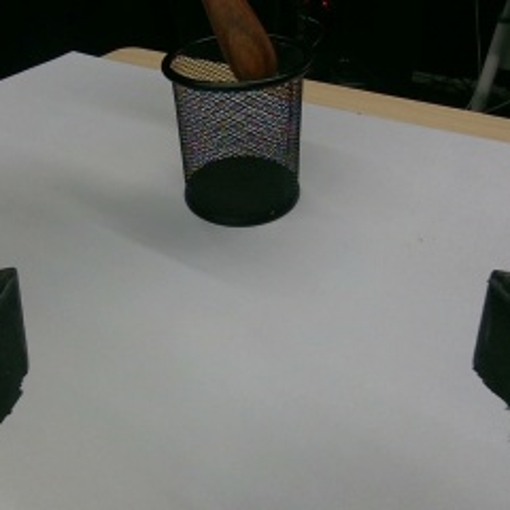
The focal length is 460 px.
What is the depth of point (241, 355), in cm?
23.1
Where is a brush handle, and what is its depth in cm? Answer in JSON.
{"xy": [236, 28], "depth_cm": 25.3}
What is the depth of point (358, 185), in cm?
33.3
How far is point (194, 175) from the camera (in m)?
0.303
